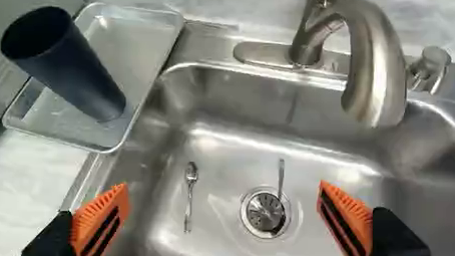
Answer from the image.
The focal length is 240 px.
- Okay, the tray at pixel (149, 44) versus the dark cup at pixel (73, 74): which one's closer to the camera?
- Looks like the dark cup.
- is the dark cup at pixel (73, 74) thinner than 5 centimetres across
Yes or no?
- no
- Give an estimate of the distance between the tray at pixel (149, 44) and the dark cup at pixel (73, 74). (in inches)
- That's roughly 8.6 inches.
